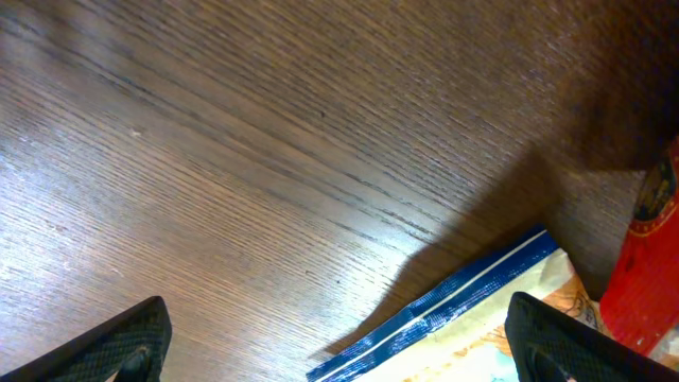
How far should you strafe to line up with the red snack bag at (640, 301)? right: 0.079m
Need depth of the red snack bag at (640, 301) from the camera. 0.089m
